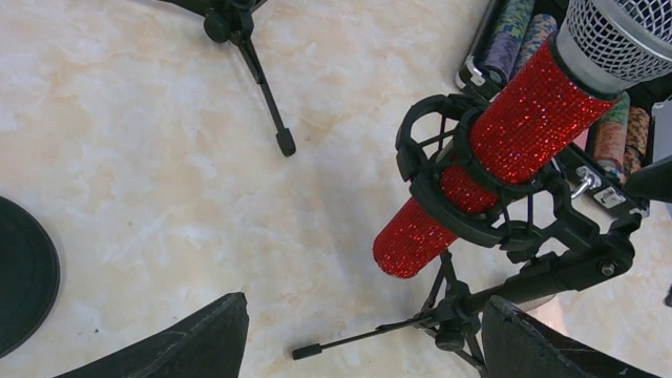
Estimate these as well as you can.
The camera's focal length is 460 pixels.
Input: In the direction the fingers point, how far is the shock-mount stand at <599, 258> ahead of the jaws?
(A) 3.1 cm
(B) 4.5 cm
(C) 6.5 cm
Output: C
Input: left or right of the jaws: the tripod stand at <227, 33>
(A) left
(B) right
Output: A
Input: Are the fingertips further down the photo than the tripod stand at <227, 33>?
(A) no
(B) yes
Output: B
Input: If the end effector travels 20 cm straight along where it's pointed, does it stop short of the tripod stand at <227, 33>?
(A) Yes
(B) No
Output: A
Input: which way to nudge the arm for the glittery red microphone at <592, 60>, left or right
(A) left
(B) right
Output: B
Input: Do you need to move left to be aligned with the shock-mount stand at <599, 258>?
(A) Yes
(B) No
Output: B
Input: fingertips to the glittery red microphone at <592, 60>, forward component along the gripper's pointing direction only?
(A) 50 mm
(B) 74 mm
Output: B
